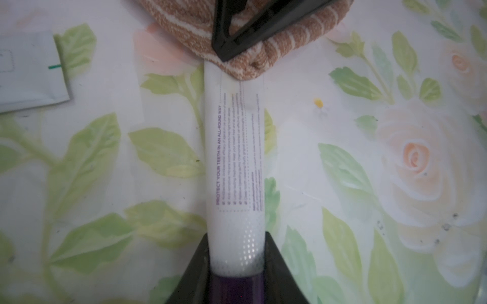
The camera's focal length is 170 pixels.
Depth-wise, along the approach, the white plastic toothpaste tube seen at (234, 105) lies in front of the fingers by 1.8 in.
The separation between the fingertips and the dark purple cap seen at (230, 290) measures 1.0 in.
Distance from the fingertips to the cloth seen at (185, 17): 5.6 in.
To point straight at the white plastic toothpaste tube seen at (234, 105), the robot's hand shifts in its camera picture up.
